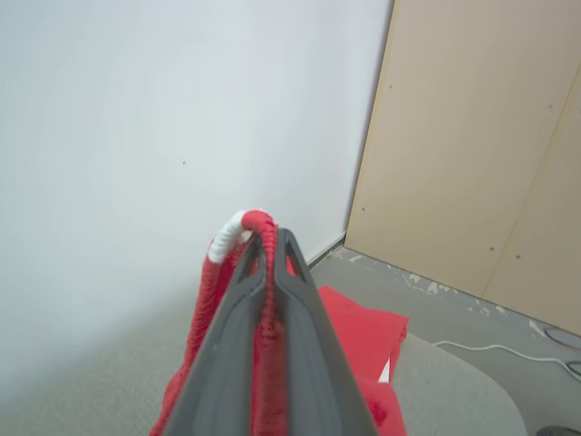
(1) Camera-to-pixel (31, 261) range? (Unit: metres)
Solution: 0.380 metres.
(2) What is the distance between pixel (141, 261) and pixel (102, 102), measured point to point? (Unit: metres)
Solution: 0.282 metres.
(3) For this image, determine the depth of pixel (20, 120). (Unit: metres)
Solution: 0.327 metres.
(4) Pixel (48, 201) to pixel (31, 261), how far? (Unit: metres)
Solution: 0.091 metres.
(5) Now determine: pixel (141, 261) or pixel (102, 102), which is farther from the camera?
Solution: Pixel (141, 261).
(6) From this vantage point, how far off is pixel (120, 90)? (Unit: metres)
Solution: 0.417 metres.
